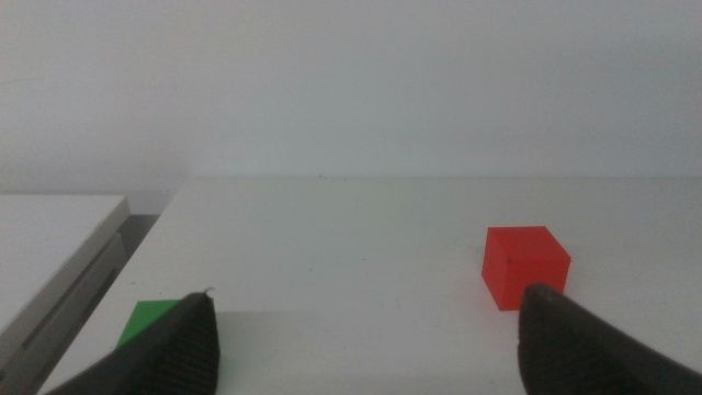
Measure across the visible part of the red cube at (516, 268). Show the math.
Real size ≈ 7.5 cm
Edge pixels: (482, 268), (568, 268)
Size in pixels = 568 - 482 = 86 px
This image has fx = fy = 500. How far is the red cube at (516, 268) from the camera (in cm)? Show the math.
Depth = focal length · real size / size in pixels = 500 · 7.5 / 86 = 43.6 cm
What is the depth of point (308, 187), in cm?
64.2
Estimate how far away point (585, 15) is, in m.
0.58
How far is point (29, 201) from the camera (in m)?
0.60
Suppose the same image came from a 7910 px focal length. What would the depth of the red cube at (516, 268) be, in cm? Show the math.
Depth = focal length · real size / size in pixels = 7910 · 7.5 / 86 = 689.8 cm
